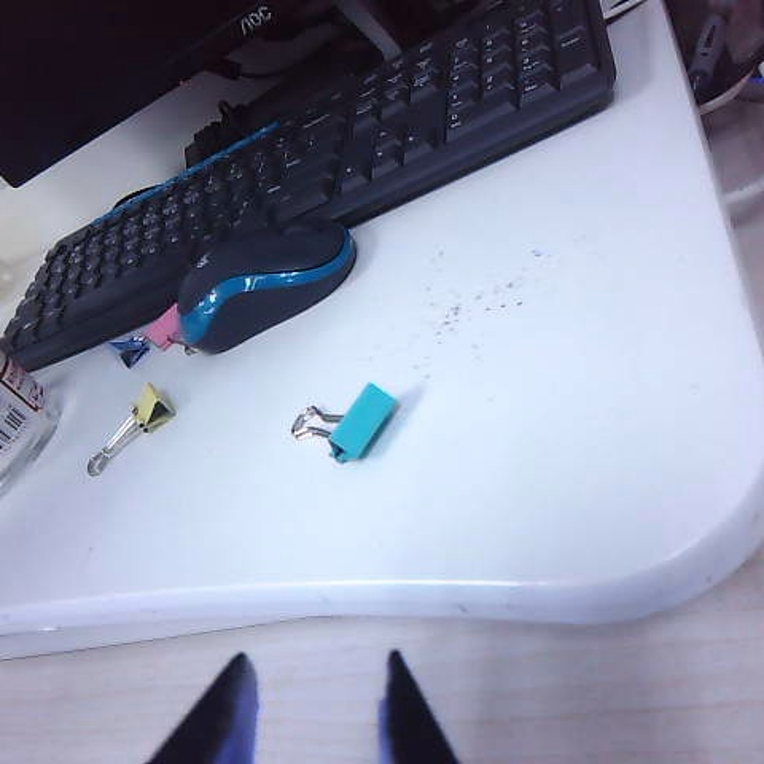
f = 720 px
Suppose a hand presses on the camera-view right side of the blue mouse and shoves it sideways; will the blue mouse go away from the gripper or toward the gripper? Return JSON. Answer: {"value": "away from the gripper"}
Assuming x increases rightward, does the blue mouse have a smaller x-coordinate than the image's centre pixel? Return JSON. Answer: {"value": "yes"}
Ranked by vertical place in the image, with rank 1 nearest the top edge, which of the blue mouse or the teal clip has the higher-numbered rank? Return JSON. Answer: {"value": "the teal clip"}
